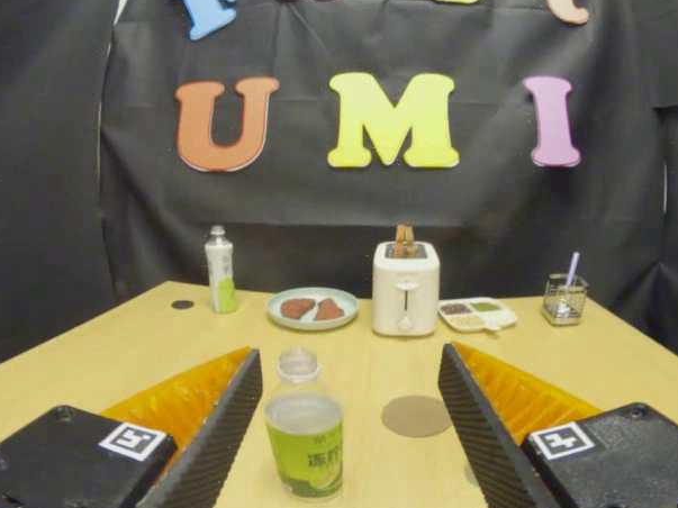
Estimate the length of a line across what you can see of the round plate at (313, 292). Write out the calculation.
Physical span ≈ 20.1 cm
Edges: (267, 309), (356, 309)
Apparent span = 356 - 267 = 89 px
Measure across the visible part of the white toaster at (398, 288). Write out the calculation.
Physical span ≈ 12.3 cm
Edges: (372, 288), (437, 288)
Apparent span = 437 - 372 = 65 px
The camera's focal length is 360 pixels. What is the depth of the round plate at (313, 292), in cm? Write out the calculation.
Depth = focal length × physical span / apparent span = 360 × 20.1 / 89 = 81.3 cm
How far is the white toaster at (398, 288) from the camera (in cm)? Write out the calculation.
Depth = focal length × physical span / apparent span = 360 × 12.3 / 65 = 68.1 cm
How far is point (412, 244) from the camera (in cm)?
73.1
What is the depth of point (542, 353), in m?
0.519
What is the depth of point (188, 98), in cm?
96.3
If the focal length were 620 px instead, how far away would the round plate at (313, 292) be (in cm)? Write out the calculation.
Depth = focal length × physical span / apparent span = 620 × 20.1 / 89 = 140.0 cm
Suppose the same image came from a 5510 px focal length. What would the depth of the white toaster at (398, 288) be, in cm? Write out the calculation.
Depth = focal length × physical span / apparent span = 5510 × 12.3 / 65 = 1042.7 cm
